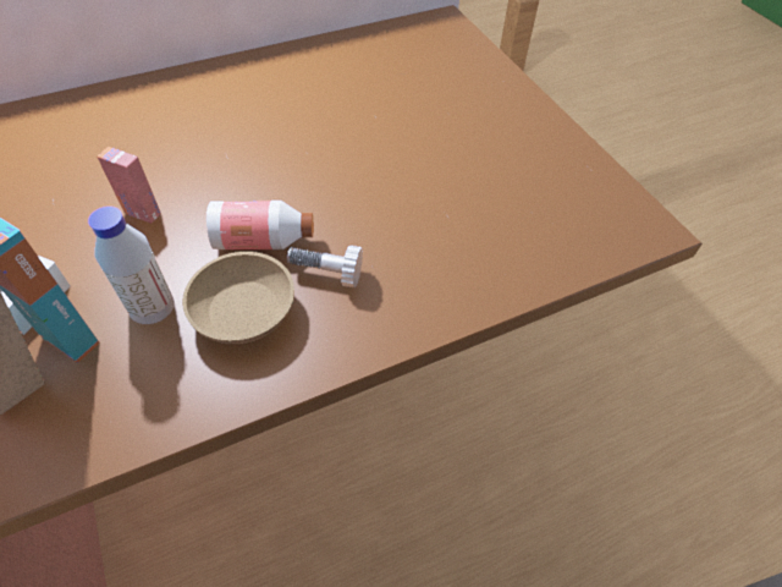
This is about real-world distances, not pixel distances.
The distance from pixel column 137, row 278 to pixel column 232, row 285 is 0.113 metres.
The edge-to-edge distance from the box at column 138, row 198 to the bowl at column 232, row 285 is 0.132 metres.
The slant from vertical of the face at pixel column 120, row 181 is 0°.
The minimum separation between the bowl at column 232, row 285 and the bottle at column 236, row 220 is 0.018 metres.
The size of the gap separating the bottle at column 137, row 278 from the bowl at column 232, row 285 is 0.021 metres.
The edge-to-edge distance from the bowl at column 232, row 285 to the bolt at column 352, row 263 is 0.013 metres.
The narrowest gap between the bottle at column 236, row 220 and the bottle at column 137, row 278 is 0.067 metres.
